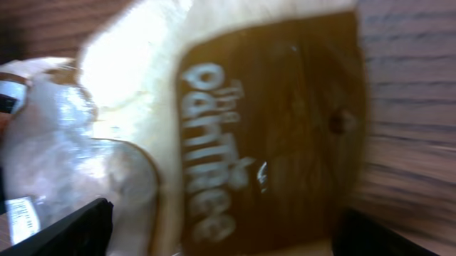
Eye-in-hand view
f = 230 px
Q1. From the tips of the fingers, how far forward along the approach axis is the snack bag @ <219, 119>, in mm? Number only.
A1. 13

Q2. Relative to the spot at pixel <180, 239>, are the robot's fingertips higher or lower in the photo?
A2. higher

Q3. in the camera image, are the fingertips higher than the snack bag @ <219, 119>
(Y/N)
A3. N

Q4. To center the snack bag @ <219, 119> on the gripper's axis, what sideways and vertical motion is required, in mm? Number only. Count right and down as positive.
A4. [-3, -36]

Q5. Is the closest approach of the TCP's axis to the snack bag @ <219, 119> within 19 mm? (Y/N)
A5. N

